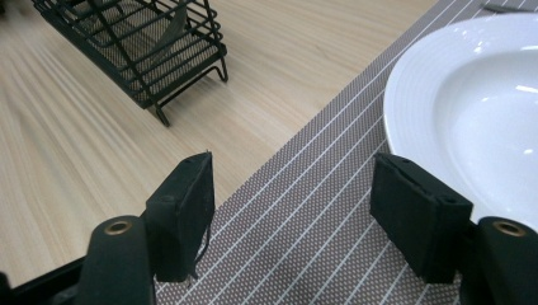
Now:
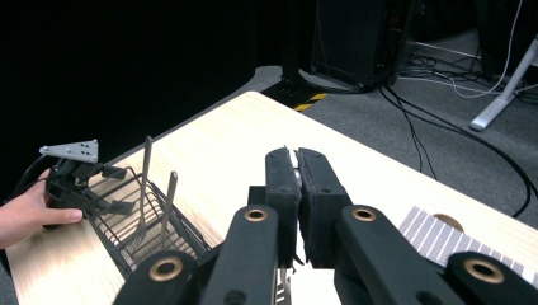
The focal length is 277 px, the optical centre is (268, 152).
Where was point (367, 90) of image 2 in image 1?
out of view
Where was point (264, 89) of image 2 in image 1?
out of view
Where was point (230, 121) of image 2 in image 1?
out of view
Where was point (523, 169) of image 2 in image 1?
out of view
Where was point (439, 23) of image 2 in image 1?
out of view
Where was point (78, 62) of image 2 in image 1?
out of view
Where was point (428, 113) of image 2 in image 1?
out of view
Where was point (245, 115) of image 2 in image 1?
out of view
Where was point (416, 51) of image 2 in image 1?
out of view
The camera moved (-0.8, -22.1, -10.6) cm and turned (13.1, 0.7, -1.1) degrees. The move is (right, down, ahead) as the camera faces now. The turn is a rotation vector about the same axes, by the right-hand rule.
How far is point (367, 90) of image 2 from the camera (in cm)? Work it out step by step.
Match in image 1: out of view, so can't triangulate
Estimated depth ≈ 185.7 cm
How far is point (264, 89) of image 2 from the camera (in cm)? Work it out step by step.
Match in image 1: out of view, so can't triangulate
Estimated depth ≈ 189.1 cm
